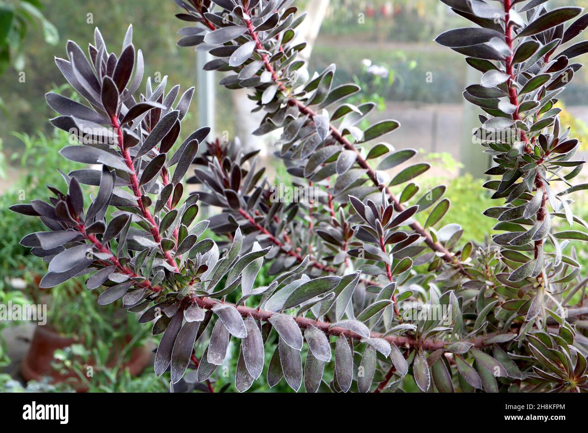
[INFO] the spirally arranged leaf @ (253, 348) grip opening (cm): 1.9
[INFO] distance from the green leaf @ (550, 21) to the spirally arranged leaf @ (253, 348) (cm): 38.0
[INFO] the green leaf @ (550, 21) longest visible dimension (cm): 6.0
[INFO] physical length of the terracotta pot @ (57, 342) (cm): 25.2
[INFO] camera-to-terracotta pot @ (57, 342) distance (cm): 131.2
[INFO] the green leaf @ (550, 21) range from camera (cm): 55.3
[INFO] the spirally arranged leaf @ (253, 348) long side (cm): 5.5
